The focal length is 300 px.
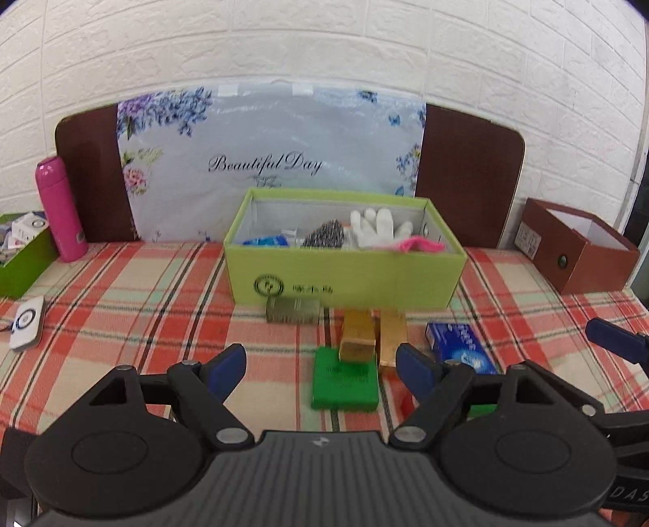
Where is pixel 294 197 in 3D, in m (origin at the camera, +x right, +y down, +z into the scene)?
(-0.038, -0.114, 0.436)

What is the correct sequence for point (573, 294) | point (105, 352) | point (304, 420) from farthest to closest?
point (573, 294) > point (105, 352) > point (304, 420)

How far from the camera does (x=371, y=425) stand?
0.804ft

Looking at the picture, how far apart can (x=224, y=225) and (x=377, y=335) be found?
0.306m

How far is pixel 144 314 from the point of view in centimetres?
33.1

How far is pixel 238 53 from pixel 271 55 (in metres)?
0.049

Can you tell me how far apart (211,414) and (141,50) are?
1.694 feet

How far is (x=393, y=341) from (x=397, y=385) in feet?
0.153

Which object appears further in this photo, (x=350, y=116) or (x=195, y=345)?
(x=350, y=116)

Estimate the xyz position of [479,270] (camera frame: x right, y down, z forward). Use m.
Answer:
(0.262, -0.007, 0.447)

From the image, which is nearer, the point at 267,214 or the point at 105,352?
the point at 105,352

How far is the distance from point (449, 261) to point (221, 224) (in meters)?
0.352

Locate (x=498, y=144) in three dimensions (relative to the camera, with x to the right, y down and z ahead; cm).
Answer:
(30.3, -22.1, 41.3)

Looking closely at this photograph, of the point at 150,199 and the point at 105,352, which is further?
the point at 150,199

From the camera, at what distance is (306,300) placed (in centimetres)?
34.3

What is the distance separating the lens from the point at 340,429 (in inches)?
9.50

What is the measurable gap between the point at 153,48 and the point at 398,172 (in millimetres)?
441

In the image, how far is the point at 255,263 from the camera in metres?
0.321

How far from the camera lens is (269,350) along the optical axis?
310 mm

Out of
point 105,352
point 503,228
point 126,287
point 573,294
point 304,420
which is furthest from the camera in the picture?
point 503,228

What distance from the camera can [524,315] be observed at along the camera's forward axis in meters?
0.370

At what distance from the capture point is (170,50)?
1.045ft

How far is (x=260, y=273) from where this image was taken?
33.0cm
